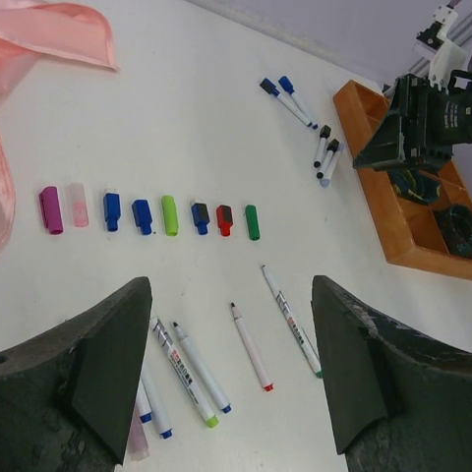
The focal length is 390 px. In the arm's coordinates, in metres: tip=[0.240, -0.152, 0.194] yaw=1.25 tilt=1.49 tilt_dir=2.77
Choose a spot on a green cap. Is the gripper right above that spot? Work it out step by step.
Green cap: at (169, 213)
Spot straight below the gripper: (101, 384)
Offset right in the picture ≈ 0.034 m
Offset up in the picture ≈ 0.163 m
Picture right, in the arm's axes = (cos(yaw), sin(yaw)) = (cos(1.25), sin(1.25)) = (0.315, 0.949)
Picture up, in the arm's axes = (-sin(yaw), cos(yaw)) = (-0.949, 0.315)
Move = offset right × picture right + offset up × picture up = 0.034 × (0.315, 0.949) + 0.163 × (-0.949, 0.315) = (-0.144, 0.084) m
Goal = tip + move = (0.240, -0.152) + (-0.144, 0.084) = (0.096, -0.068) m
Distance to move = √((-0.144)² + 0.084²) = 0.167 m
Lined up (within 0.02 m)? 0.167 ≥ 0.02, so no
